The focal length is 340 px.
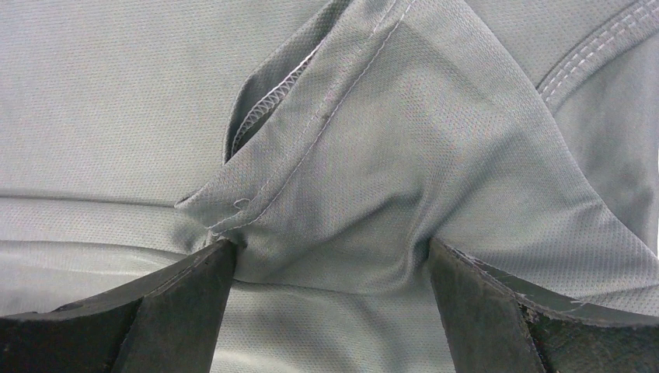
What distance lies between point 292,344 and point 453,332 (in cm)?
7.6

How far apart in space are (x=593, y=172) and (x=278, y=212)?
5.07 inches

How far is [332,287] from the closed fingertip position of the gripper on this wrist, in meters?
0.019

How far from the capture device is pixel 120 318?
0.068 meters

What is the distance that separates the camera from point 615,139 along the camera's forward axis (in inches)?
5.13

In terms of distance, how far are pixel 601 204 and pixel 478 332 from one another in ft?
0.259

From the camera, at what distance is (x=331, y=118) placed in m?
0.135

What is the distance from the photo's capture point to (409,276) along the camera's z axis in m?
0.147

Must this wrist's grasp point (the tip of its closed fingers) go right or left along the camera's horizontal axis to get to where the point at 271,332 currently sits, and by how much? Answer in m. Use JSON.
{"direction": "left", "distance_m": 0.028}

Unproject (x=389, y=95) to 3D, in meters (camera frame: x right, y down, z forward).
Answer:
(0.021, -0.037, 0.132)

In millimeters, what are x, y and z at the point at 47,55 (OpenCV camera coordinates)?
(-125, -59, 145)

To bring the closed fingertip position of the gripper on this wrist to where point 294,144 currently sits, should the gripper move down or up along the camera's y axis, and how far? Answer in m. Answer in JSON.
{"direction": "up", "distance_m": 0.045}

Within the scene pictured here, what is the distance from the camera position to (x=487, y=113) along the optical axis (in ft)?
0.418

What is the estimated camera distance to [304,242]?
0.147 m

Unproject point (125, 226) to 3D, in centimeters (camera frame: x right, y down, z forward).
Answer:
(-10.0, 1.7, 15.9)

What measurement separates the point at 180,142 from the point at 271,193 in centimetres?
4.8

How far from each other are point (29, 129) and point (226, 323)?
12.9 centimetres

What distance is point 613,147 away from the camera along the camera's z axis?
131 millimetres

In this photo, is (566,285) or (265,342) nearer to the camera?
(566,285)

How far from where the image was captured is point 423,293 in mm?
151

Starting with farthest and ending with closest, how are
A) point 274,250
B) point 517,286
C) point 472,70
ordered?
1. point 274,250
2. point 472,70
3. point 517,286

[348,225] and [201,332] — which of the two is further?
[348,225]

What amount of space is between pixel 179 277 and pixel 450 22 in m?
0.125

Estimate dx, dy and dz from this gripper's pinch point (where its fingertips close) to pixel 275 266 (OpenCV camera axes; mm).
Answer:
(-25, 8, 4)

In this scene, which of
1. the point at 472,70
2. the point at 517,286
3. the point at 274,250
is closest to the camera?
the point at 517,286

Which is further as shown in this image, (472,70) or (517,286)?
(472,70)

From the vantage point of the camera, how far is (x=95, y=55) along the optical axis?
0.470 ft
